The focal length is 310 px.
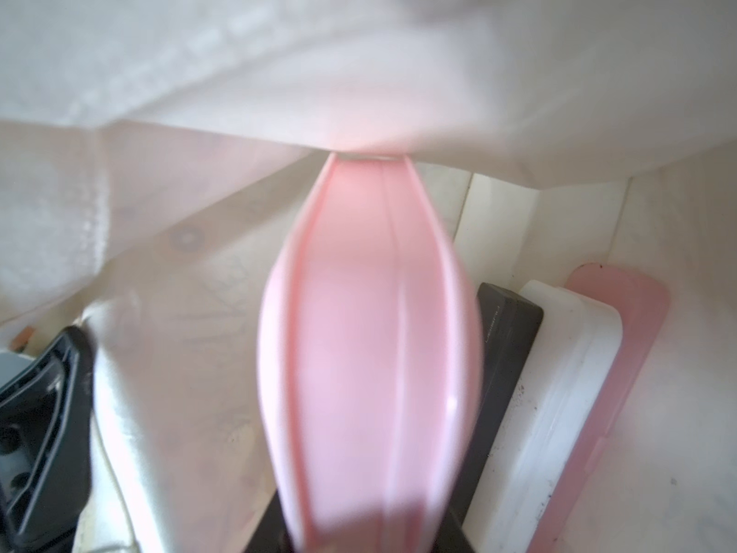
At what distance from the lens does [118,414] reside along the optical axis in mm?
118

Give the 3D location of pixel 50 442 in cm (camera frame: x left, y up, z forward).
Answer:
(12.8, -6.2, 11.5)

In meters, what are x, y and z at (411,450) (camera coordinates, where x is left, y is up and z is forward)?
(-0.009, -0.034, 0.065)

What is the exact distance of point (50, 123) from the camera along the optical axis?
0.150ft

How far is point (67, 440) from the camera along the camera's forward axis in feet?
0.378

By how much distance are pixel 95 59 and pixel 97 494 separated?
16.4cm

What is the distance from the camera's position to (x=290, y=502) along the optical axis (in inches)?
2.40

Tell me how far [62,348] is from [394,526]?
5.26 inches

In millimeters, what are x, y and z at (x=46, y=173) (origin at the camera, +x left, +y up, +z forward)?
(55, 17, 50)

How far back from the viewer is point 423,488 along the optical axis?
0.210 feet

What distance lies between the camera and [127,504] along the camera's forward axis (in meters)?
0.121

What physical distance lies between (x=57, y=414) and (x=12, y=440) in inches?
1.03

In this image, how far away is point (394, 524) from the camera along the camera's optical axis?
6.3 cm

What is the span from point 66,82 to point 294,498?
7.6 cm

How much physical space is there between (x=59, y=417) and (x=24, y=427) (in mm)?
18

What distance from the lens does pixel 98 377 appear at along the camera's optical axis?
11.6 centimetres

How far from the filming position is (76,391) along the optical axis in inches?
4.37
